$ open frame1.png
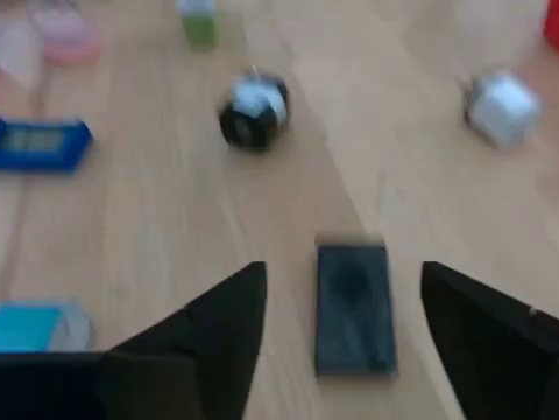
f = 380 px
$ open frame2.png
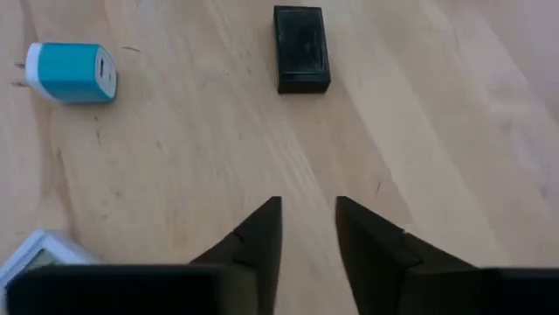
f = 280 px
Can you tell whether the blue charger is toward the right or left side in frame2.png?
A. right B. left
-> B
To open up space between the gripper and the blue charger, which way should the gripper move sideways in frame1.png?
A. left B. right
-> B
